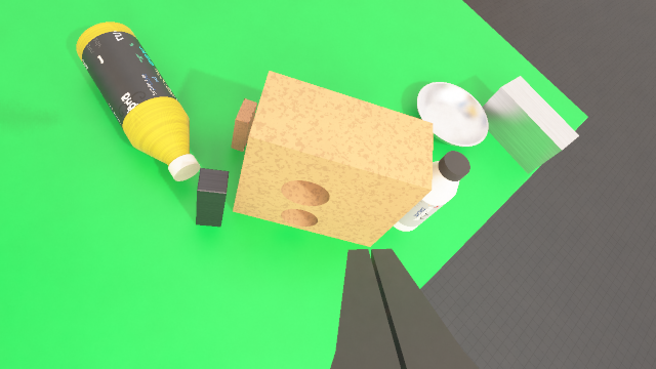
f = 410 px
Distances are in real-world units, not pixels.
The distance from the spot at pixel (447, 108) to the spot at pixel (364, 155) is 33.5 cm.
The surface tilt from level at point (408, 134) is 0 deg.
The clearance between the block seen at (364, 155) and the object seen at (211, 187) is 1.1 cm.
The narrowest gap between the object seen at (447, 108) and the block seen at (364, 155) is 12.4 cm.
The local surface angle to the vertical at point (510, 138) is 0 deg.
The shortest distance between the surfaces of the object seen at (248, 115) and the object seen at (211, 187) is 7.9 cm.
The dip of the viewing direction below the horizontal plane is 57 deg.
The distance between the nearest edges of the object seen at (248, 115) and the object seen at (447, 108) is 24.0 cm.
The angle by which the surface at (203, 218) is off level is 90 deg.
